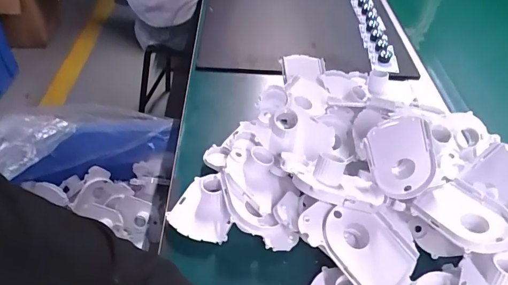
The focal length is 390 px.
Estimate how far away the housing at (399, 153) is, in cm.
39.7
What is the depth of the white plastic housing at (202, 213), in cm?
42.6
